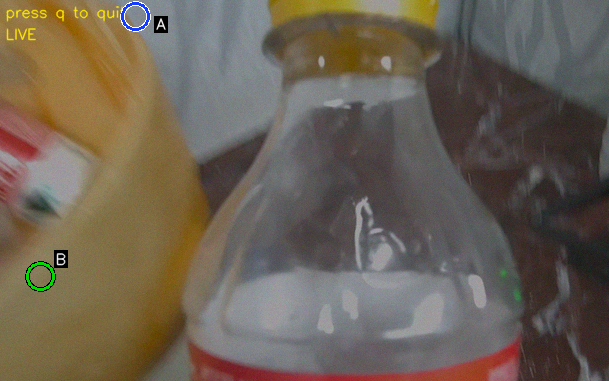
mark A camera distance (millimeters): 536
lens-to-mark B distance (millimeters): 136
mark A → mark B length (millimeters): 467
